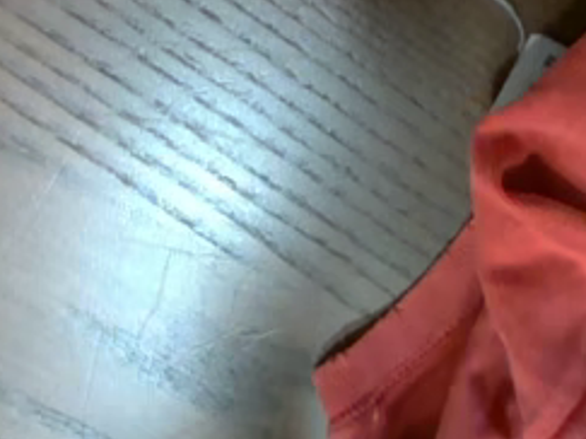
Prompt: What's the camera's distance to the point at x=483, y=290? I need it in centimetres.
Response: 18.0 centimetres

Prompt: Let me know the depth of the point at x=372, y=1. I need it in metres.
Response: 0.177 metres

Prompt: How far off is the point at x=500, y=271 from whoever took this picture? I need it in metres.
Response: 0.176 metres

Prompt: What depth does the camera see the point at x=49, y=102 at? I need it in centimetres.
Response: 19.8 centimetres

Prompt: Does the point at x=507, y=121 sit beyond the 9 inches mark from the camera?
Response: no

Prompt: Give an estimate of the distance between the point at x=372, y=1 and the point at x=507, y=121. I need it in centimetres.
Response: 4.2 centimetres

